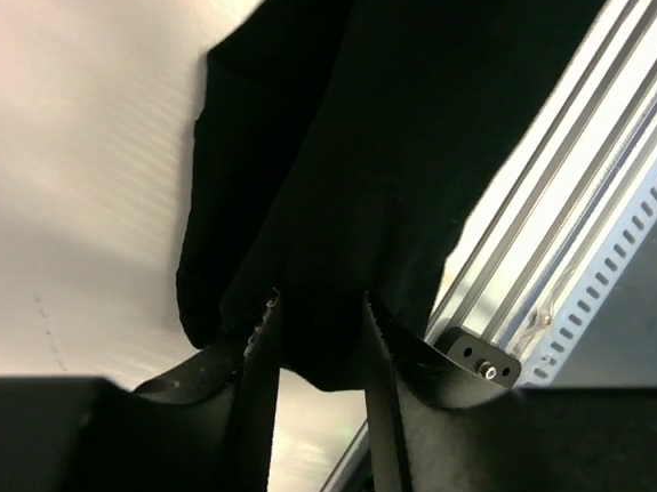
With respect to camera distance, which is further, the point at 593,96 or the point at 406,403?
the point at 593,96

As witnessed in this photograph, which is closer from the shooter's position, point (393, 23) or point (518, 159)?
point (393, 23)

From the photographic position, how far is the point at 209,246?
0.18m

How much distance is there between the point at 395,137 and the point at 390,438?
0.10m

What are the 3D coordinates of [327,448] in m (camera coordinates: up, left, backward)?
(-0.113, 0.001, -0.250)

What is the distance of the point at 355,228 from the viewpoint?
14.3 centimetres

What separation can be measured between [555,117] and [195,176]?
19.6cm

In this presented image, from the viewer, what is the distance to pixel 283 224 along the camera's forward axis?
0.482 ft

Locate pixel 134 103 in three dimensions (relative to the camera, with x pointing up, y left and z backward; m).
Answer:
(0.051, 0.069, -0.157)

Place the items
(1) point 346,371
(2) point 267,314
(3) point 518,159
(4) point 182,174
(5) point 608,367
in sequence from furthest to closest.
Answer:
(5) point 608,367 > (3) point 518,159 > (4) point 182,174 > (1) point 346,371 > (2) point 267,314

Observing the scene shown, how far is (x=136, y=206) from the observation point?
0.17 m

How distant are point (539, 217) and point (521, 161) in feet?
0.13

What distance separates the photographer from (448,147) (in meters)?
0.15

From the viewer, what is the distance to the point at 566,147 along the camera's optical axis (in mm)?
256

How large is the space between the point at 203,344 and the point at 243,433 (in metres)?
0.12

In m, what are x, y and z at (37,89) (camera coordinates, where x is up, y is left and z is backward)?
(0.052, 0.096, -0.144)

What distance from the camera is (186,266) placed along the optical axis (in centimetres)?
18.1

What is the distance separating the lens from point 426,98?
145 mm

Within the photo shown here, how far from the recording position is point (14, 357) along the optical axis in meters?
0.17

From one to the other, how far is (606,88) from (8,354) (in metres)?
0.32

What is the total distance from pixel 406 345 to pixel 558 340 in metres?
0.25

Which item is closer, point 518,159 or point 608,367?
point 518,159

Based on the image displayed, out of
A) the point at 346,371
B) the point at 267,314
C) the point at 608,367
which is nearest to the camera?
the point at 267,314
